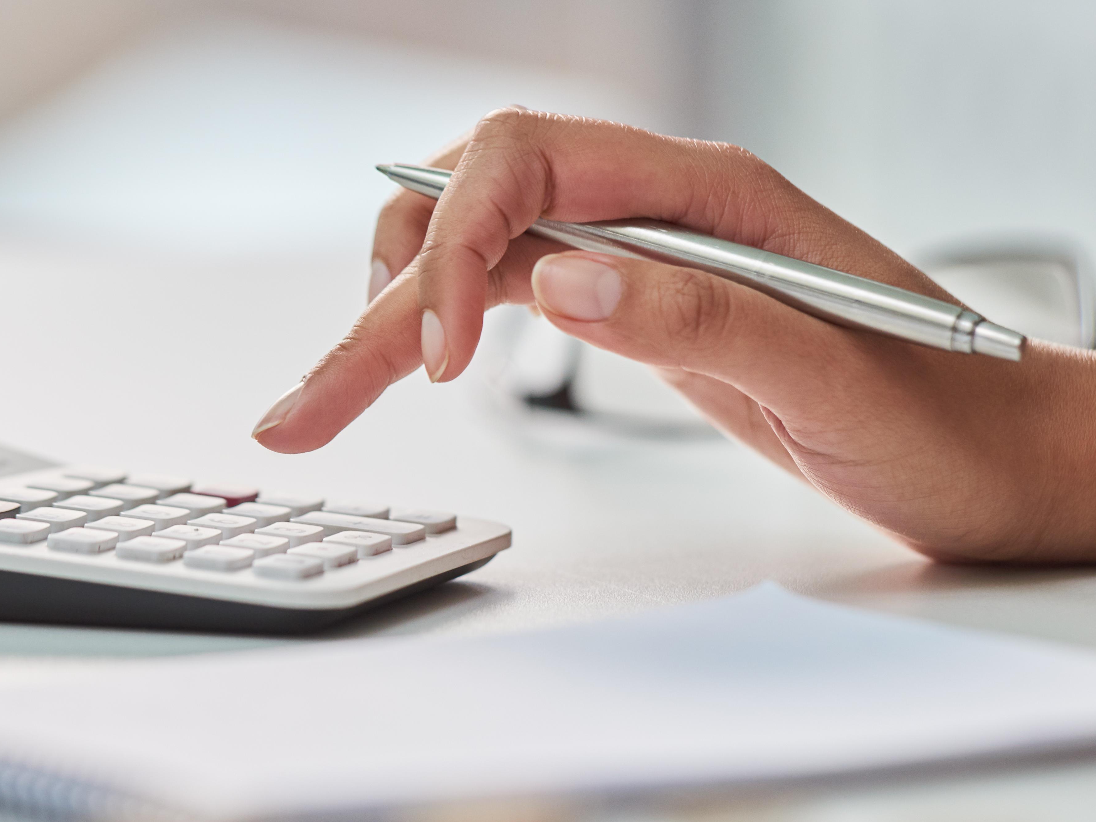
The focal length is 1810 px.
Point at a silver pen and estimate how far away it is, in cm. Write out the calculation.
Pixel: (769, 275)
Edges: (377, 168), (1018, 346)
Span in pixels = sqrt((1018 - 377)**2 + (346 - 168)**2) = 665 px
Real span ~ 13.6 cm
Depth = focal length * real span / span in pixels = 1810 * 13.6 / 665 = 37.0 cm
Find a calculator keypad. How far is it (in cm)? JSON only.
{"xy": [189, 526], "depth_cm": 36.0}
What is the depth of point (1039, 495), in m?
0.394
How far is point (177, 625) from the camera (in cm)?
33.9
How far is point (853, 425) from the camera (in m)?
0.379
